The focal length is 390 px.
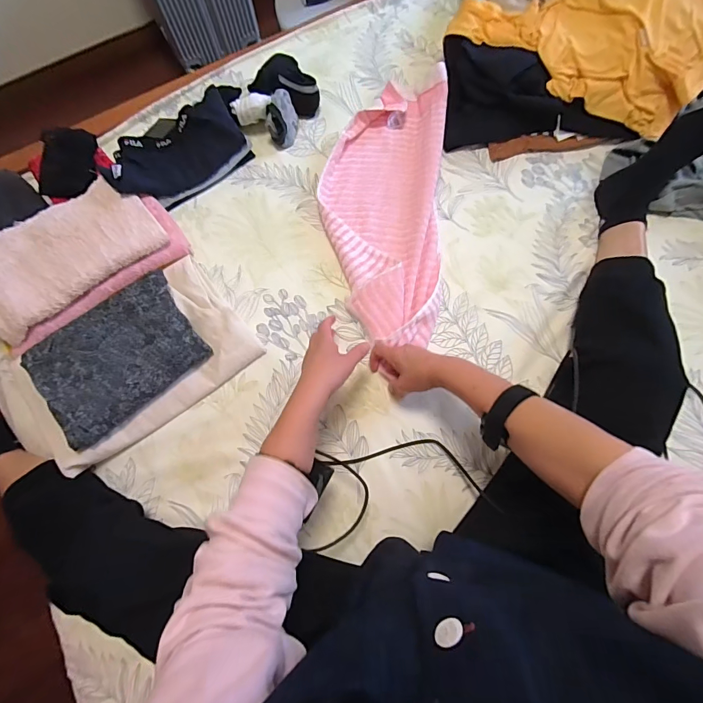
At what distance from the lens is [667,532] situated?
0.25m

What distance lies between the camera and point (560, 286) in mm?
664

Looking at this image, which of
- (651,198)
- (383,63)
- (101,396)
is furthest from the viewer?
(383,63)

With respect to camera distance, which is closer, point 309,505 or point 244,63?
point 309,505

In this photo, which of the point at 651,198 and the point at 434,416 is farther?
the point at 651,198

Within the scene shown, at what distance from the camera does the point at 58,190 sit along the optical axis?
2.527ft

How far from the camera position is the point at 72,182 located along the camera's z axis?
0.78 metres

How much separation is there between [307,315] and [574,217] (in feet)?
1.73

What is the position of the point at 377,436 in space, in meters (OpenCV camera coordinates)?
(0.039, 0.129, 0.593)

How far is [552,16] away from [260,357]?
2.824 feet

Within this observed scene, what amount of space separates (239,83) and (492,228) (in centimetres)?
65.9

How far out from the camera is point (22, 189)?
2.608 ft

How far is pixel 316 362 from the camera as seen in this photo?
0.49 m

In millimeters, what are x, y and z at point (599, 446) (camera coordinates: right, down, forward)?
(225, 86, 355)

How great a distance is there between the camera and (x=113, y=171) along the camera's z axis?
0.69m

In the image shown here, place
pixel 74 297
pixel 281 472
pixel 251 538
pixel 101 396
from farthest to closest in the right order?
pixel 74 297 → pixel 101 396 → pixel 281 472 → pixel 251 538

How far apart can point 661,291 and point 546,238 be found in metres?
0.20

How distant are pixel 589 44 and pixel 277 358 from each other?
31.98 inches

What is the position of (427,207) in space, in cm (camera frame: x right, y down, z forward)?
(13.9, -26.5, 71.6)

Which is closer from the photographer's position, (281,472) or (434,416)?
(281,472)

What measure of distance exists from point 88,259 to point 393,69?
0.74 meters

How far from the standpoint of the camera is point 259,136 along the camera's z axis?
2.663 feet

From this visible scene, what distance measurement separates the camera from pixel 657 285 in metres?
0.58
